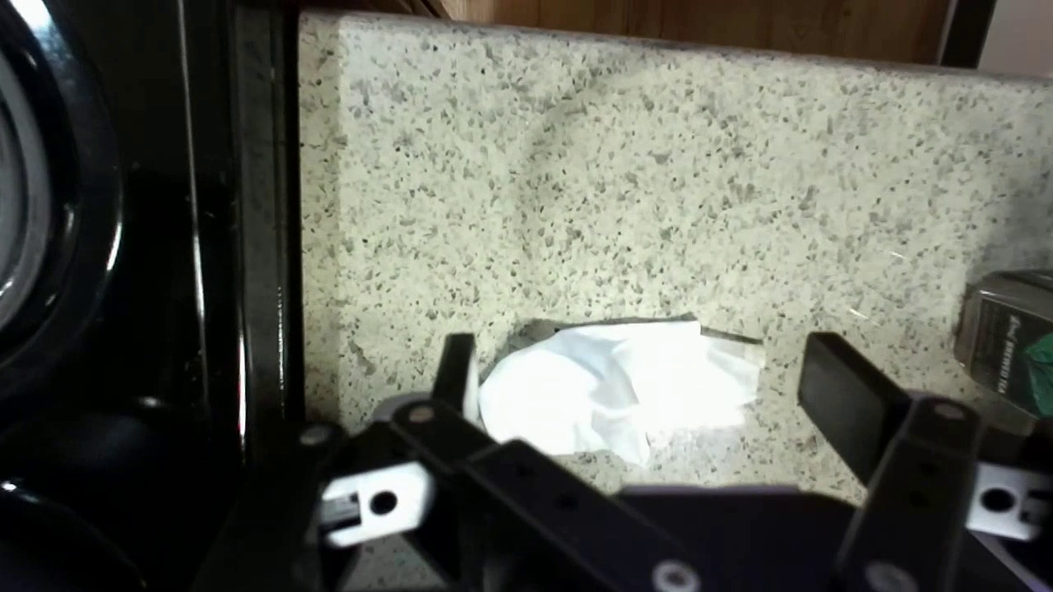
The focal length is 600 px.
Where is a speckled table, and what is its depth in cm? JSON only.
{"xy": [658, 189], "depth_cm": 31.0}
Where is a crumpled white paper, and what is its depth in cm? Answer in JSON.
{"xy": [559, 395], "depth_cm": 34.2}
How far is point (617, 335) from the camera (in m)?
0.331
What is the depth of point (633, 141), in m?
0.303
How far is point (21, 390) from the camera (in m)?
0.272
